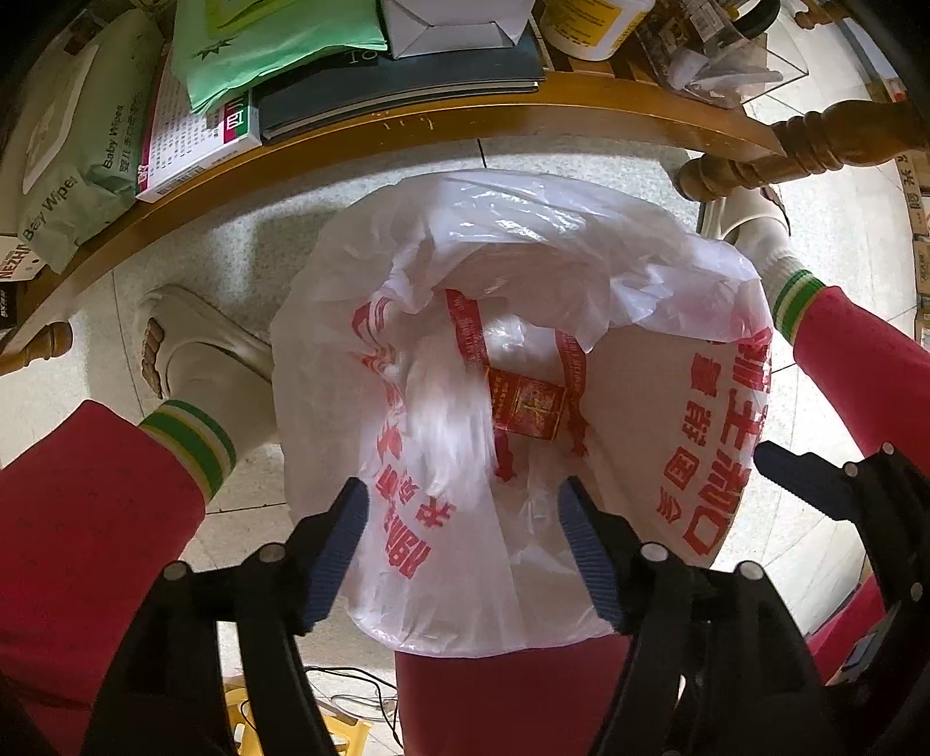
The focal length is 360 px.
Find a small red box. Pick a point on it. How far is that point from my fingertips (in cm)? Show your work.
Where the fingertips would meet: pixel (461, 483), depth ≈ 13.1 cm
Small red box: pixel (524, 405), depth ≈ 34.1 cm
Ahead = object depth - fingertip depth = 34.1 - 13.1 = 21.0 cm
Right of the fingertips ≈ 6.0 cm
Down from the fingertips ≈ -2.1 cm
Total distance = sqrt(ahead^2 + right^2 + down^2) = sqrt(21.0^2 + 6.0^2 + (-2.1)^2) = 21.9 cm
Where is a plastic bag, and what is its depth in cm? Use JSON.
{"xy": [576, 287], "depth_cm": 16.7}
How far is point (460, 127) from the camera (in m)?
0.166
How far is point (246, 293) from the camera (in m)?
0.315
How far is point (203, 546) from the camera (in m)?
0.382
